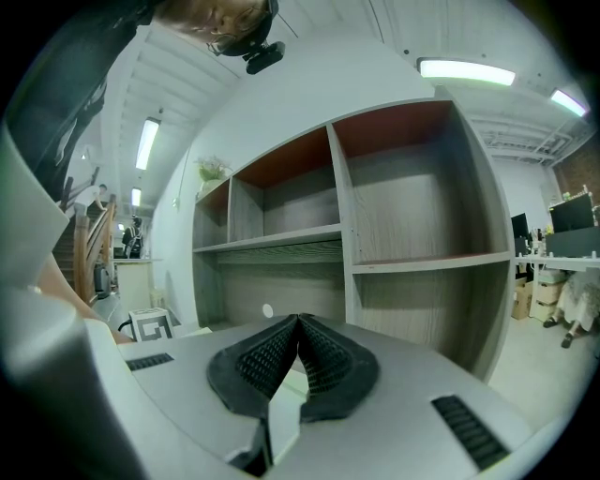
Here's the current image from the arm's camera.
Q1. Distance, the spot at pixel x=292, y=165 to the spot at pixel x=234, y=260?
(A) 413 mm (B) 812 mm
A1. A

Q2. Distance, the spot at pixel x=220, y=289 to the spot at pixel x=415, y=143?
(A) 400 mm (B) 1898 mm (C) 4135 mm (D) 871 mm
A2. D

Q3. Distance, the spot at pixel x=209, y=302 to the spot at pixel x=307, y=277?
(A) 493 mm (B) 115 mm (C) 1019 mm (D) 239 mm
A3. A

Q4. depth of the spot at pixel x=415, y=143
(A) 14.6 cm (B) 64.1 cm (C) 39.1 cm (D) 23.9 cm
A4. D

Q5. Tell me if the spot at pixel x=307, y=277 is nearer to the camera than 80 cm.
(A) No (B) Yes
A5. B

